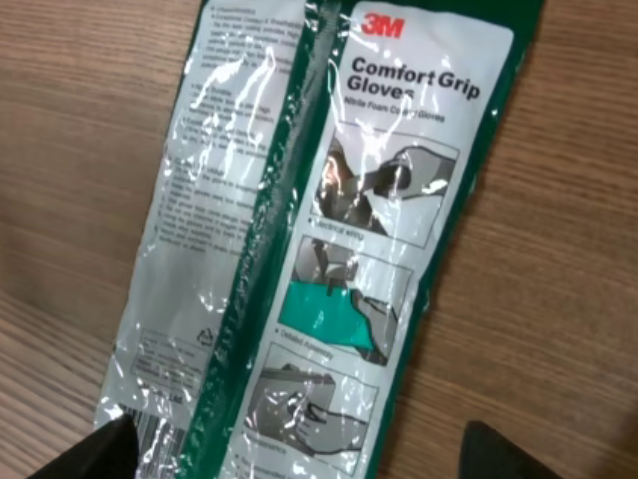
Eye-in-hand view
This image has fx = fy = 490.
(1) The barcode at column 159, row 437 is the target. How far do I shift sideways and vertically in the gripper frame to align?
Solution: left by 2.5in; down by 3.7in
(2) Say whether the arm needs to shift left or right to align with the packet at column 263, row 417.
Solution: left
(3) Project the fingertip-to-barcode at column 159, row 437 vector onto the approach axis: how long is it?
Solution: 3.9in
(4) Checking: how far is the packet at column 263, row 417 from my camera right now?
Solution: 8.1in
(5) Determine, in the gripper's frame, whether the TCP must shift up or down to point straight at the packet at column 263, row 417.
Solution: down
